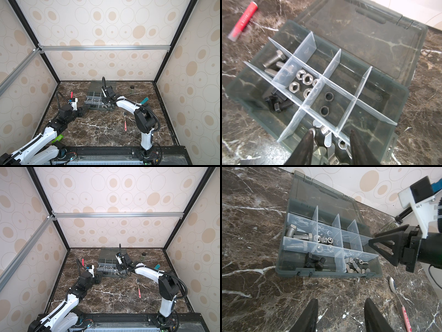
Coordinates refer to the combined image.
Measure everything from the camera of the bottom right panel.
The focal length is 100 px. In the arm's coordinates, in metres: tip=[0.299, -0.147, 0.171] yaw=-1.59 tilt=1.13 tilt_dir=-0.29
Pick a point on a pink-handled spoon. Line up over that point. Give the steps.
Pink-handled spoon: at (405, 318)
Spot straight below the gripper: (301, 313)
Gap right in the image ≈ 0.341 m
Gap up in the image ≈ -0.012 m
Image right, in the arm's axes = (cos(yaw), sin(yaw)) = (cos(-1.59), sin(-1.59)) = (-0.019, -1.000)
Image up, in the arm's axes = (-sin(yaw), cos(yaw)) = (1.000, -0.019)
Move = gap right * image right + gap up * image up = 0.341 * (-0.019, -1.000) + (-0.012) * (1.000, -0.019) = (-0.018, -0.341) m
Goal = tip + move = (0.299, -0.147) + (-0.018, -0.341) = (0.281, -0.488) m
Length of the move = sqrt((-0.018)^2 + (-0.341)^2) = 0.341 m
Already lined up (within 0.02 m)? 0.341 >= 0.02, so no
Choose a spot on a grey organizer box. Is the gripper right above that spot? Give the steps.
Grey organizer box: at (322, 273)
Spot straight below the gripper: (301, 313)
Gap right in the image ≈ 0.022 m
Gap up in the image ≈ 0.069 m
Image right, in the arm's axes = (cos(yaw), sin(yaw)) = (cos(-1.59), sin(-1.59)) = (-0.019, -1.000)
Image up, in the arm's axes = (-sin(yaw), cos(yaw)) = (1.000, -0.019)
Move = gap right * image right + gap up * image up = 0.022 * (-0.019, -1.000) + 0.069 * (1.000, -0.019) = (0.069, -0.023) m
Goal = tip + move = (0.299, -0.147) + (0.069, -0.023) = (0.368, -0.170) m
Length of the move = sqrt(0.069^2 + (-0.023)^2) = 0.073 m
Lined up (within 0.02 m)? 0.073 >= 0.02, so no
